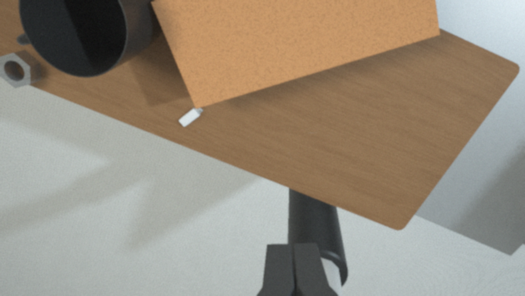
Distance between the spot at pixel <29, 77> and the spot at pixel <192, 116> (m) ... 0.197
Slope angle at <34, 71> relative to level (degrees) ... 88
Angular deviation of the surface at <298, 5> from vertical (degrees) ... 90
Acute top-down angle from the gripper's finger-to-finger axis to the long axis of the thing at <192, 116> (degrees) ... 37
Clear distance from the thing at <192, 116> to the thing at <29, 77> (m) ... 0.180
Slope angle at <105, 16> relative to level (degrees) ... 0
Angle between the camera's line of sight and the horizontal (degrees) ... 64
